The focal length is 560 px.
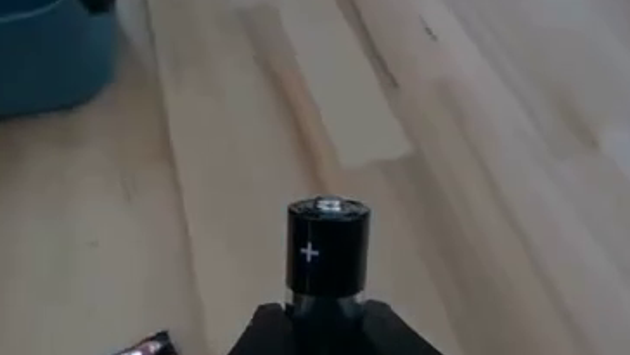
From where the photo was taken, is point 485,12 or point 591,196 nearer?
point 591,196

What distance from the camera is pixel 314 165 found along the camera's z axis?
32.8 cm

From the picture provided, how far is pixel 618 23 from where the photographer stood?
39.3 centimetres

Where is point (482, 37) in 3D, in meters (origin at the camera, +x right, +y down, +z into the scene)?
(0.108, -0.090, 0.392)

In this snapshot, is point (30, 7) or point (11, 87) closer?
point (11, 87)

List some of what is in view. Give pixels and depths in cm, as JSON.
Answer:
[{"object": "black battery", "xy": [326, 255], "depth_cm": 9.5}]

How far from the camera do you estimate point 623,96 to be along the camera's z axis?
350 millimetres

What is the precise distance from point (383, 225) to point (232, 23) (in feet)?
0.68

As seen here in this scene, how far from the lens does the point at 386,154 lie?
330 mm

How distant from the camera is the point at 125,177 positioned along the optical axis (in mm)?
330

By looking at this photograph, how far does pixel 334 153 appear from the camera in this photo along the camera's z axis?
33.3 cm

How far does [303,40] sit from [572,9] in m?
0.18

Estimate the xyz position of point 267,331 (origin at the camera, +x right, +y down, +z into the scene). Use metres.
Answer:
(-0.008, 0.025, 0.089)

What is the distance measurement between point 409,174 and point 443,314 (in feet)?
0.28

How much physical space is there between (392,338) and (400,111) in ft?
0.90

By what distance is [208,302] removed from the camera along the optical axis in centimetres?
27.4

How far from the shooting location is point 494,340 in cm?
25.6

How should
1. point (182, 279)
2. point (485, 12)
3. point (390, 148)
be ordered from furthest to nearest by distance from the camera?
point (485, 12) → point (390, 148) → point (182, 279)
